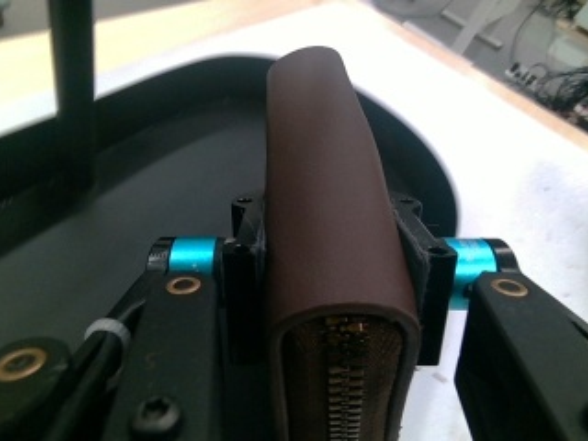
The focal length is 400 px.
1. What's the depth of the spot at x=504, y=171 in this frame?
The camera is 302 millimeters from the spot at x=504, y=171.
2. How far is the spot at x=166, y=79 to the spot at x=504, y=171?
That's roughly 249 millimeters.
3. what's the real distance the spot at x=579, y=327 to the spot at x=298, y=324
About 49 millimeters.
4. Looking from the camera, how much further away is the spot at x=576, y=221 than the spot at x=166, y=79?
The gap is 101 millimeters.
